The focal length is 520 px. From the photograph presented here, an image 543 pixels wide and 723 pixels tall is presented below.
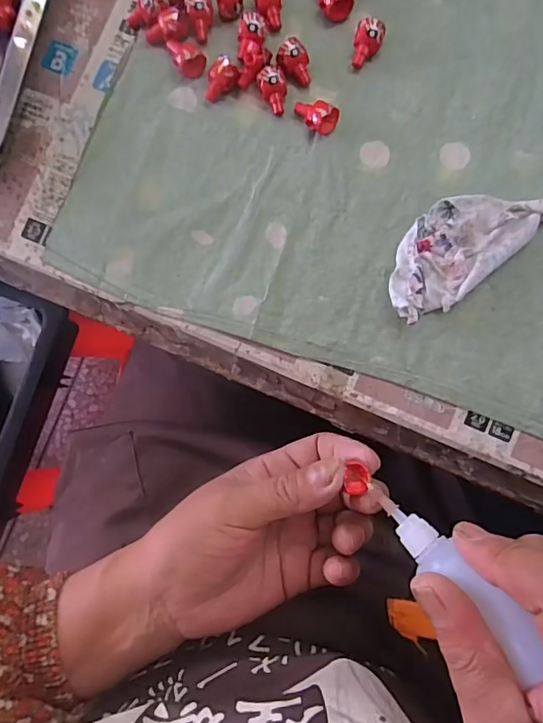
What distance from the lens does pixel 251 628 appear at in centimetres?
30.5

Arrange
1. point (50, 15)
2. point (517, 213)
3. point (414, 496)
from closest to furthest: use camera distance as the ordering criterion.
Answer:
1. point (517, 213)
2. point (50, 15)
3. point (414, 496)

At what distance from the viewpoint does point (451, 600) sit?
21.2 centimetres

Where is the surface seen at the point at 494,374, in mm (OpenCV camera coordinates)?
(127, 8, 295)

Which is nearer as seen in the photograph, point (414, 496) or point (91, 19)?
point (91, 19)

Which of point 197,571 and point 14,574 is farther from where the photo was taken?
point 14,574

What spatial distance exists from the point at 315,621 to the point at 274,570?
0.161 ft

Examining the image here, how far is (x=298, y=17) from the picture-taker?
31.5cm

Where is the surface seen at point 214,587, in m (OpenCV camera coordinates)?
(-0.029, 0.116, 0.266)

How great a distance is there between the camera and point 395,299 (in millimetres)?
285

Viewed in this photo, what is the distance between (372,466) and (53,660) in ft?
0.63

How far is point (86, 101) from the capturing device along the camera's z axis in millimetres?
319

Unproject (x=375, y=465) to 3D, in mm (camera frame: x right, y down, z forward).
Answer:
(54, 54, 267)

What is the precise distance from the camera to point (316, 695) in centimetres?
22.5

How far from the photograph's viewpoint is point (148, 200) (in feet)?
1.02

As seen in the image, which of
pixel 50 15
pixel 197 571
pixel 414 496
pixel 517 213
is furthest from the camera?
pixel 414 496

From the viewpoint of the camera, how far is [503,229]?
29.2cm

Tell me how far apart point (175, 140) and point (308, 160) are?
0.08 metres

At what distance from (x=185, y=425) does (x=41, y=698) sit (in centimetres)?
19.7

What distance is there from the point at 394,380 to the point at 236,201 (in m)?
0.14

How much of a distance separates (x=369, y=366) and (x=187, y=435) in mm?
174

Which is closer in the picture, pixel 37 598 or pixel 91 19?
pixel 37 598

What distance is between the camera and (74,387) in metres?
1.09
